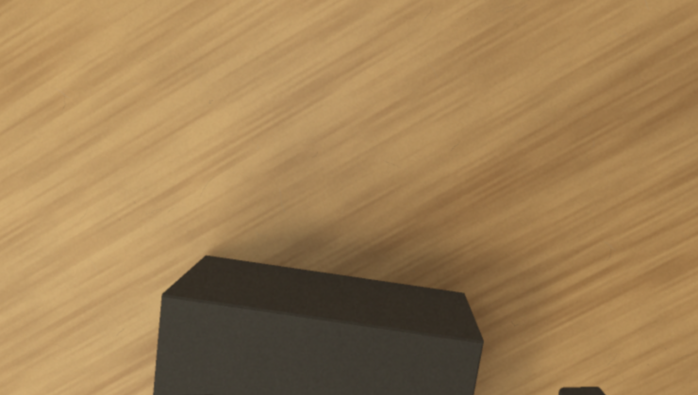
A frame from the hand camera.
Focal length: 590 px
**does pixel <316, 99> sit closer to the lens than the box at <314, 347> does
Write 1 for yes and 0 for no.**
0

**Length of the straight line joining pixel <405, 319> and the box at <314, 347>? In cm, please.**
3.6 centimetres.

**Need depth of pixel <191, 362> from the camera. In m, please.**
0.219 metres.

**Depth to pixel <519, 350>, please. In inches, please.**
10.6 inches.

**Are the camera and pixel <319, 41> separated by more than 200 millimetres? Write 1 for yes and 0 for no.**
1

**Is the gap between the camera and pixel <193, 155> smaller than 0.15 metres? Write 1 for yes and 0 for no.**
0

